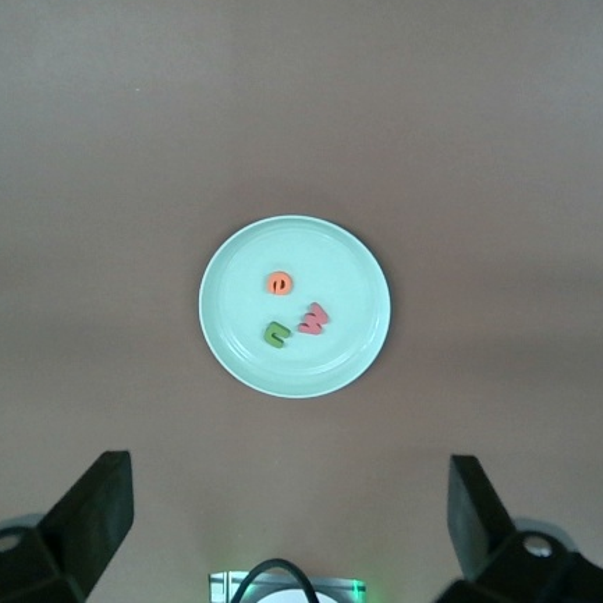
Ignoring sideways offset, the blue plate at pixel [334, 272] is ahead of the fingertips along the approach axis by 40.5 cm.
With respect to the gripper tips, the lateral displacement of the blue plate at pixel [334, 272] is 1.9 cm right.
